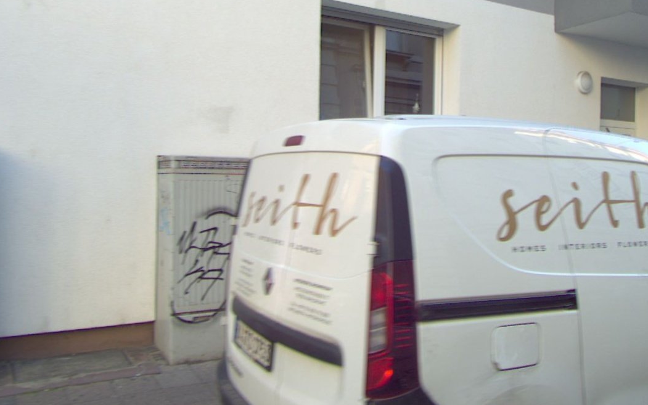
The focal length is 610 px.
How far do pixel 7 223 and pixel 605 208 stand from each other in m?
4.11

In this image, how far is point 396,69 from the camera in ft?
31.0

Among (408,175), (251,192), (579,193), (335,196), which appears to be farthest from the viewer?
(251,192)

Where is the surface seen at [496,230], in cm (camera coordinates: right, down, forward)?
(67, 11, 234)

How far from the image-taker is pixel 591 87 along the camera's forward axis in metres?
7.80

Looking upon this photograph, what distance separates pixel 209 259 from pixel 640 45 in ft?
22.4

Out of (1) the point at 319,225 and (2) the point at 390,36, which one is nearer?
(1) the point at 319,225

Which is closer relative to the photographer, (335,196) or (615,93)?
(335,196)

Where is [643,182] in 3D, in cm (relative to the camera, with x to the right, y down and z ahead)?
(155, -10, 289)

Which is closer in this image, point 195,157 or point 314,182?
point 314,182

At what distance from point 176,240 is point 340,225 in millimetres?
2781

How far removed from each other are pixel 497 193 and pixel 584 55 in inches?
245

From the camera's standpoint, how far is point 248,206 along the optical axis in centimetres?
299

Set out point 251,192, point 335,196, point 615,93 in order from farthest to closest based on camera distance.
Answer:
point 615,93 > point 251,192 > point 335,196

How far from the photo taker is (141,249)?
5123 millimetres

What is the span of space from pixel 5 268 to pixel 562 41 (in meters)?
6.60

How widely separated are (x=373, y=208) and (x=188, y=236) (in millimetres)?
2873

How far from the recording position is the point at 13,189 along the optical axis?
4.62 meters

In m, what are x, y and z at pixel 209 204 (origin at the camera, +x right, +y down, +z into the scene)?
(-0.91, 0.01, 4.90)

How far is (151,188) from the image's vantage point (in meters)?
5.13

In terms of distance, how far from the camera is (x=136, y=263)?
5.08 m

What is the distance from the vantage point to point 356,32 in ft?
21.3

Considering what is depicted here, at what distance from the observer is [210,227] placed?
4911mm
